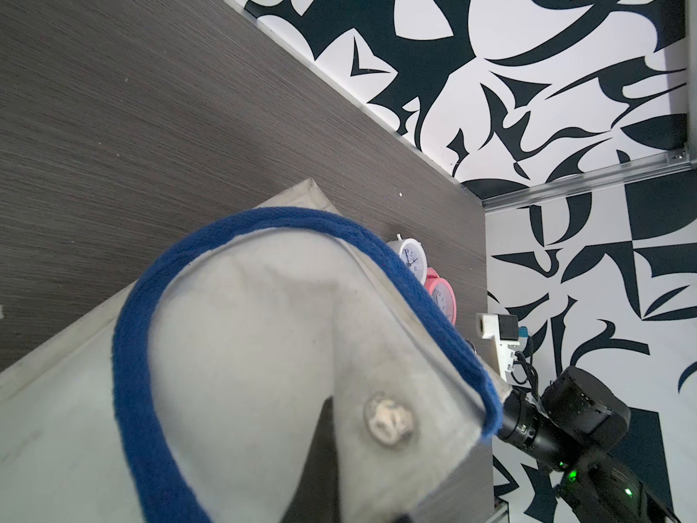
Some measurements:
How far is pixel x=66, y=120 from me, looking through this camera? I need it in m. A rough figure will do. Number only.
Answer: 0.24
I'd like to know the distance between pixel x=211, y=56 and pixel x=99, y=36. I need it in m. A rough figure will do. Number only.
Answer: 0.11
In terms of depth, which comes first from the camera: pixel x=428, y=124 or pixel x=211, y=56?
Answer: pixel x=211, y=56
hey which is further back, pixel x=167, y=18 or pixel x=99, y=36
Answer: pixel x=167, y=18
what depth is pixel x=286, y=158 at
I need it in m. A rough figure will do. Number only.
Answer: 0.40
